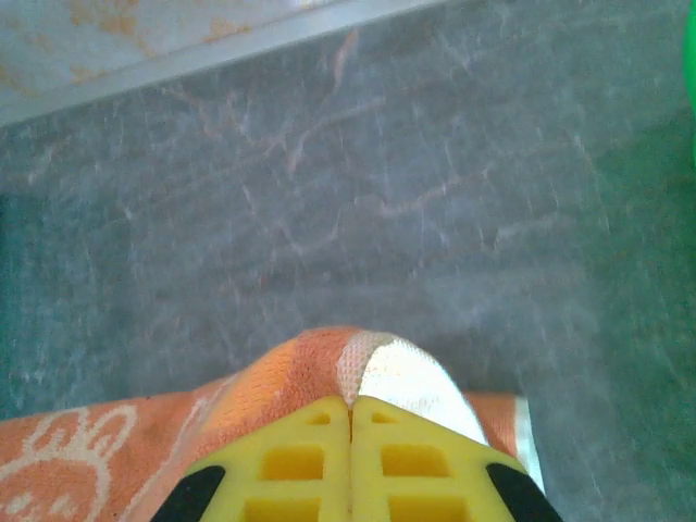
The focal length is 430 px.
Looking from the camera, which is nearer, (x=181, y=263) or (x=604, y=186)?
(x=604, y=186)

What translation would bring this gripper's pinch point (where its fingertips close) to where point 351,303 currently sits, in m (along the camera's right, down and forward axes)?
(-0.001, -0.008, 0.153)

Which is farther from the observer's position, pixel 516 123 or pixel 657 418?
pixel 516 123

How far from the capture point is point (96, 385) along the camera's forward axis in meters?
0.29

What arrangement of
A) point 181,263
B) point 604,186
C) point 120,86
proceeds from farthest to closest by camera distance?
point 120,86 > point 181,263 > point 604,186

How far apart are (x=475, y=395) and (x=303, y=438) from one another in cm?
16.2

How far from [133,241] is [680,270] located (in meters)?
0.33

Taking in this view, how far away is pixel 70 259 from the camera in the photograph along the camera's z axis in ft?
1.06

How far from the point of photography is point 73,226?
32.8 cm

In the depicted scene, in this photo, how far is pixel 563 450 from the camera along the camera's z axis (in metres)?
0.20

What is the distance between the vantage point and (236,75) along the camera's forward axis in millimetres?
305

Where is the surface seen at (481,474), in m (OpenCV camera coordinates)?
(0.019, 0.031, 0.061)

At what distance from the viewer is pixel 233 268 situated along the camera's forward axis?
27.6 cm

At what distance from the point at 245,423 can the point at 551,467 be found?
17.1 cm

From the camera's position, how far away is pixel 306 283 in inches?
10.16

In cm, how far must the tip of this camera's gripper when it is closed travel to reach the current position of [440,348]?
14.2

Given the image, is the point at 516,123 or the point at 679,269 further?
the point at 516,123

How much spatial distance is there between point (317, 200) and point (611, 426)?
196 millimetres

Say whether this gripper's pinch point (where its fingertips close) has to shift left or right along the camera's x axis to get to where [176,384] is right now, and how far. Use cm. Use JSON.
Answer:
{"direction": "left", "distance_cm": 11.4}

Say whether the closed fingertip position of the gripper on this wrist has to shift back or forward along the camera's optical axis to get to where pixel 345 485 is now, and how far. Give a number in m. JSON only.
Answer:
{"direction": "back", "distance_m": 0.034}

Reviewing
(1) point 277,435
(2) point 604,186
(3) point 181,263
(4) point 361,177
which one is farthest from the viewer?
(3) point 181,263

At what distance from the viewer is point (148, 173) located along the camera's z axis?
1.030 ft

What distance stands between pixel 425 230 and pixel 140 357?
0.681 ft

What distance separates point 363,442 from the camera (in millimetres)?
70

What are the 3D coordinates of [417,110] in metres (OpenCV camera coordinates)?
(0.039, -0.089, 0.256)

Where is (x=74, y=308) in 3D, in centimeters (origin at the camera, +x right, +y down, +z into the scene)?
(-20.6, 3.8, 31.2)

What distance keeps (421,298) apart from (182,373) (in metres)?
0.16
